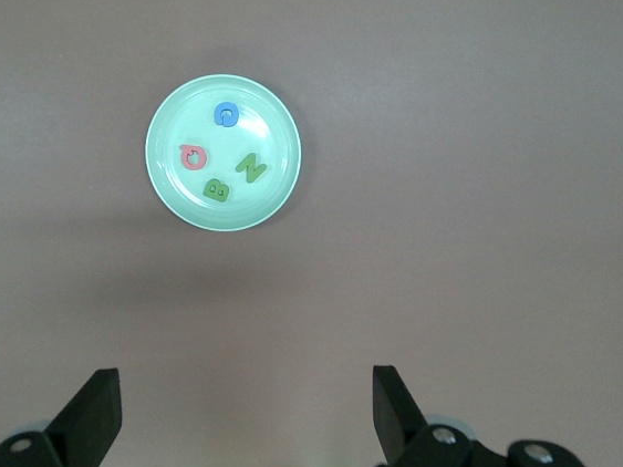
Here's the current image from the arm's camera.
Query: Planning a pinch grasp: is the mint plate located at [167, 178] narrower than the 20 inches finger gap?
Result: yep
Query: What's the distance to the mint plate located at [167, 178] from the camera position? I need it in inches. Tell me briefly.
Result: I'd estimate 22.1 inches.
